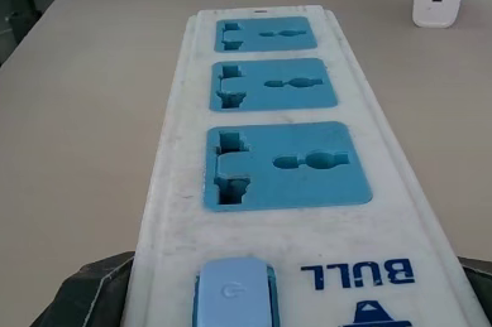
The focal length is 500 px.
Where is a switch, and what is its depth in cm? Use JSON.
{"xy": [233, 323], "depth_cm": 7.0}
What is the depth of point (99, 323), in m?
0.071
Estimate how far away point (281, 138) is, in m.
0.118
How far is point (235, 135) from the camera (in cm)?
12.0
